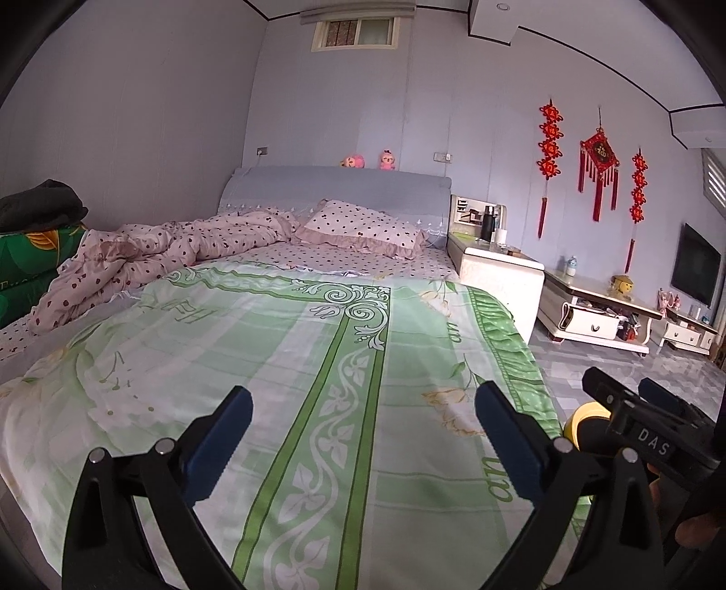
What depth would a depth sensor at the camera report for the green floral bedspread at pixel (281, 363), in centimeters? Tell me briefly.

45.0 centimetres from the camera.

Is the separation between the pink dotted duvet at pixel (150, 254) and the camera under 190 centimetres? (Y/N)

Y

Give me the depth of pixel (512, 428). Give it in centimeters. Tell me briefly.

Close to 7.8 centimetres.

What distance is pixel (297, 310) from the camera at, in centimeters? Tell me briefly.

62.5 centimetres.

